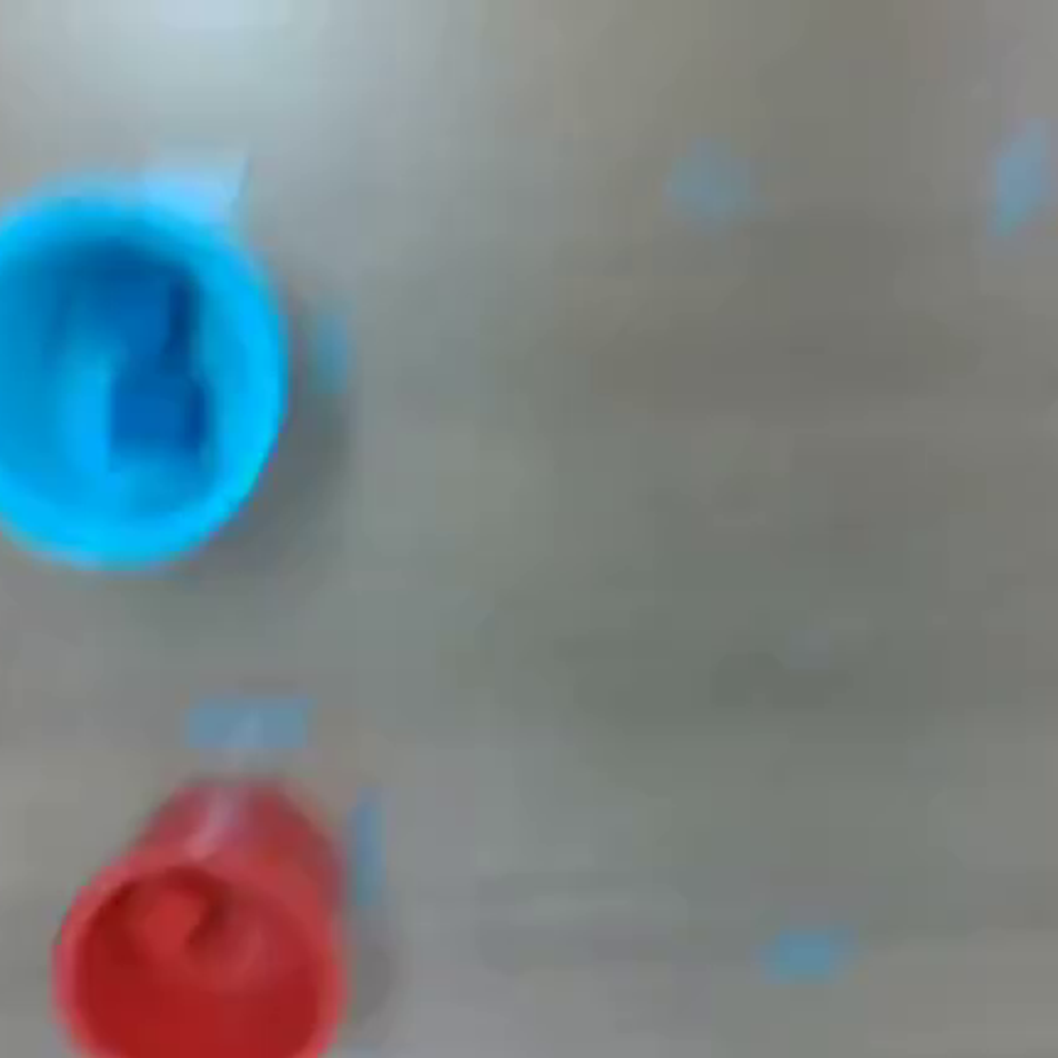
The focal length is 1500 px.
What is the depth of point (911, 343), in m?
0.474
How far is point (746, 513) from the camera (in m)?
0.495
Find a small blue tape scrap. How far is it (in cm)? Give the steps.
Position in the image: (709, 178)
Edges: (681, 157), (742, 218)
Size in the image = sqrt((742 - 681)**2 + (218 - 157)**2) = 86 px
True size ~ 2.6 cm
Depth = focal length * true size / size in the image = 1500 * 2.6 / 86 = 45.3 cm
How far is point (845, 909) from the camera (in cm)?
53.9
